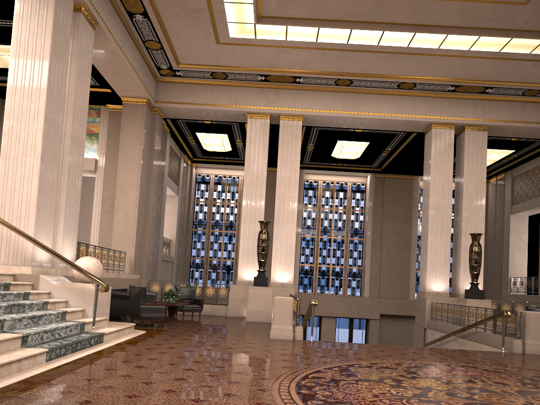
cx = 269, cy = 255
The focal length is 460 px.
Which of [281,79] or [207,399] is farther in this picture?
[281,79]

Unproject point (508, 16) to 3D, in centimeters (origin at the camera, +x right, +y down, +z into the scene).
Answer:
(543, -546, 1060)

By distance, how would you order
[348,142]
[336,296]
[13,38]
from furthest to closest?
[336,296] > [348,142] > [13,38]

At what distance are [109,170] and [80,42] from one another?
5612 millimetres

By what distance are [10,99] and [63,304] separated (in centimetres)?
367

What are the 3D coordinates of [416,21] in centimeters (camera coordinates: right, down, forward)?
(347, -555, 1102)

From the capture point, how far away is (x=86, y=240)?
21785 millimetres

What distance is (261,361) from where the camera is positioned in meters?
6.21

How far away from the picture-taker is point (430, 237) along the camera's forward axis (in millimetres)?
14305

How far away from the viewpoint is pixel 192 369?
211 inches

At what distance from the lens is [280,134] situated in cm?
1453

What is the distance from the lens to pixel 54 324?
254 inches

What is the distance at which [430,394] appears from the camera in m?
4.81

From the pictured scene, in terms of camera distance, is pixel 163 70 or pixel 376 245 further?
pixel 376 245

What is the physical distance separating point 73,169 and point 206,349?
4850mm

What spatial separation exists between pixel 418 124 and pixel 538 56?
3613 mm

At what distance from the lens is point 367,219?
2126cm

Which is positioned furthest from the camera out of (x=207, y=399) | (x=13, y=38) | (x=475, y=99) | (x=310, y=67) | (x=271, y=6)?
(x=475, y=99)

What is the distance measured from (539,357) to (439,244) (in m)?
6.26

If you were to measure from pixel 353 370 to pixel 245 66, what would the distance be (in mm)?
10446

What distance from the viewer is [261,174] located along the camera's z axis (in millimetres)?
14452

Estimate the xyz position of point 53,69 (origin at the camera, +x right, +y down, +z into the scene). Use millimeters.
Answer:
(-3836, -3304, 8232)

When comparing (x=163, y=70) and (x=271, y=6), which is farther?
(x=163, y=70)
